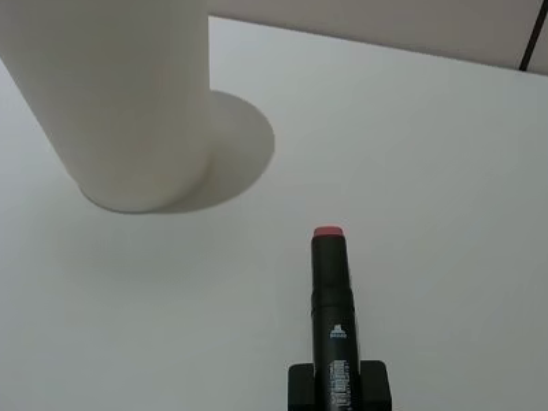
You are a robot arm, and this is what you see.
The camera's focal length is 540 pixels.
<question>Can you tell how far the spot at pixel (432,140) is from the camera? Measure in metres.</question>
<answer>0.272m</answer>
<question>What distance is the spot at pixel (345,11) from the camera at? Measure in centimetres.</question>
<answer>32.3cm</answer>
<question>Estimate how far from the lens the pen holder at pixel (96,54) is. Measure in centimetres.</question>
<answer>17.6cm</answer>
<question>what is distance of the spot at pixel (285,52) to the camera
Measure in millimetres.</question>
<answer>328mm</answer>
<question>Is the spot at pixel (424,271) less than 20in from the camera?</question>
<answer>yes</answer>
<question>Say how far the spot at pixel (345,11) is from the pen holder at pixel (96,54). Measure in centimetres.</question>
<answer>19.0cm</answer>
